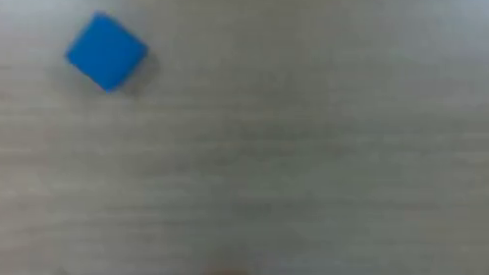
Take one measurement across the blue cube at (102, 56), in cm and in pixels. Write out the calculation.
True size ≈ 2.7 cm
Endpoints: (87, 76), (125, 28)
Apparent size = sqrt((125 - 87)^2 + (76 - 28)^2) = 61 px
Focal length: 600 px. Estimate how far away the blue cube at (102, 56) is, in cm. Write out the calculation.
Distance from the camera = focal length * true size / apparent size = 600 * 2.7 / 61 = 26.6 cm
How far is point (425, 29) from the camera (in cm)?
30.2
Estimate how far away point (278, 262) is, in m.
0.323
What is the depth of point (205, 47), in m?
0.297
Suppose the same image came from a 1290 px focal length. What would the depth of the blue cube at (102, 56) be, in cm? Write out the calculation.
Distance from the camera = focal length * true size / apparent size = 1290 * 2.7 / 61 = 57.1 cm
